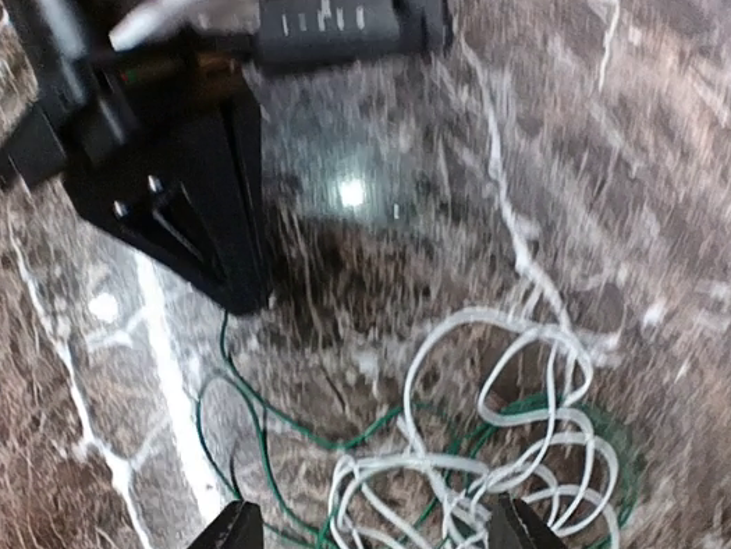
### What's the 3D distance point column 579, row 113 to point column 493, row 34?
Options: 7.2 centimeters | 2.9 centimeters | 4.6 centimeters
7.2 centimeters

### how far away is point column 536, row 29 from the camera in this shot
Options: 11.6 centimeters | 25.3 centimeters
25.3 centimeters

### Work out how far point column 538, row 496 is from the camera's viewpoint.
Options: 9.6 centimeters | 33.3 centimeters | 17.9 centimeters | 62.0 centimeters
17.9 centimeters

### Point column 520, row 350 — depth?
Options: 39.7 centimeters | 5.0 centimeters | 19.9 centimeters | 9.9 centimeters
19.9 centimeters

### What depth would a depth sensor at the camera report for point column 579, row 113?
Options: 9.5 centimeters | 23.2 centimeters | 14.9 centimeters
23.2 centimeters

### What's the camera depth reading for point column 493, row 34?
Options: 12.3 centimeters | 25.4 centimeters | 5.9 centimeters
25.4 centimeters

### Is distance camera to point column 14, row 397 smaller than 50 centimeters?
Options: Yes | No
Yes

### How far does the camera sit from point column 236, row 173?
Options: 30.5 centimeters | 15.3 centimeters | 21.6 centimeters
15.3 centimeters

